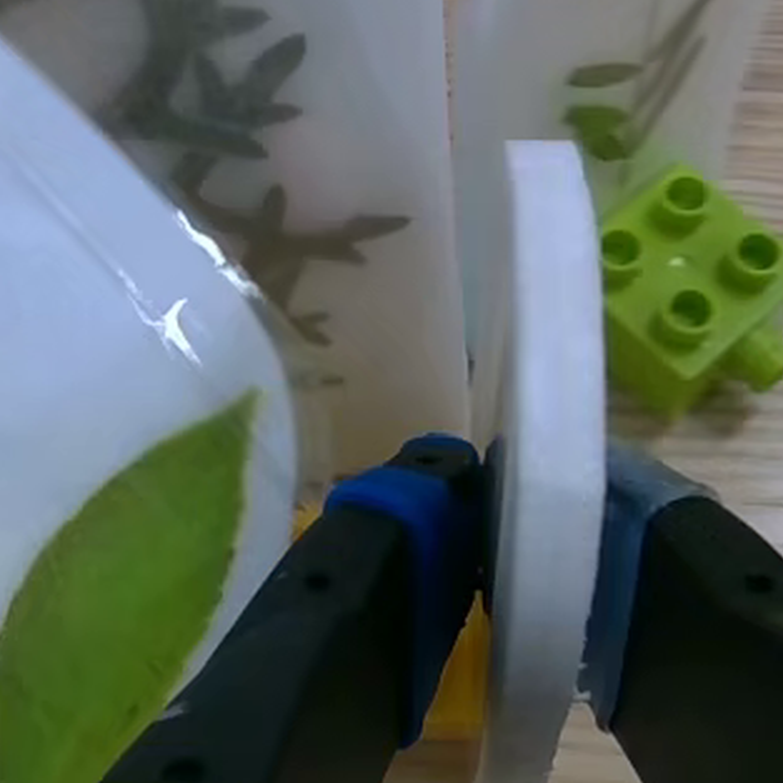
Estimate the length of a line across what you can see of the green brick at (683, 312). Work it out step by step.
Actual size ≈ 3.5 cm
Edge pixels: (624, 387), (756, 220)
Size in the image = √((756 - 624)² + (387 - 220)²) = 213 px
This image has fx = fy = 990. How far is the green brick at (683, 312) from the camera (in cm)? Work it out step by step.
Distance from the camera = focal length · actual size / size in the image = 990 · 3.5 / 213 = 16.3 cm
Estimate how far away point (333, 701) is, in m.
0.101
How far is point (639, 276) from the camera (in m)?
0.161
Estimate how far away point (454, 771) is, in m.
0.155
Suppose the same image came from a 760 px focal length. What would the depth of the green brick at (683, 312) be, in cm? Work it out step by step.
Distance from the camera = focal length · actual size / size in the image = 760 · 3.5 / 213 = 12.5 cm
